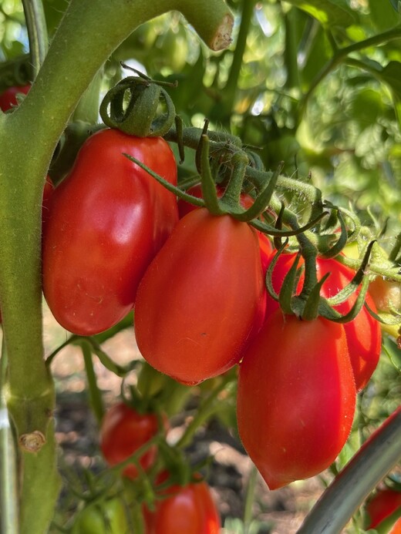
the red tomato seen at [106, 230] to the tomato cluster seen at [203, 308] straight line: 4.1cm.
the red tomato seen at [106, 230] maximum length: 6.7cm.
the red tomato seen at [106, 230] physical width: 3.8cm.
